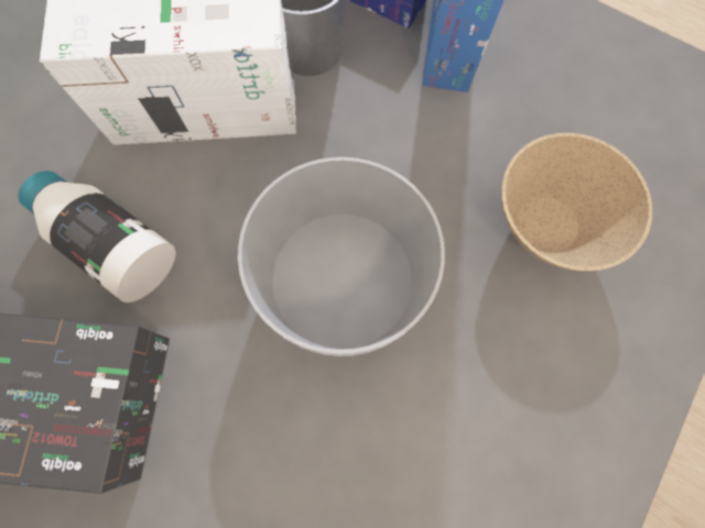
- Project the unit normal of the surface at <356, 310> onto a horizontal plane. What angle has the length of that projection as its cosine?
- roughly 90 deg
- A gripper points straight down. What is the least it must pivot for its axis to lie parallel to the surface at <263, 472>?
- roughly 90 deg
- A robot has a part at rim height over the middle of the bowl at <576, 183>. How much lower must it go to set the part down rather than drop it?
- roughly 43 millimeters
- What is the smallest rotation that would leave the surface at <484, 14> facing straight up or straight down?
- roughly 90 deg
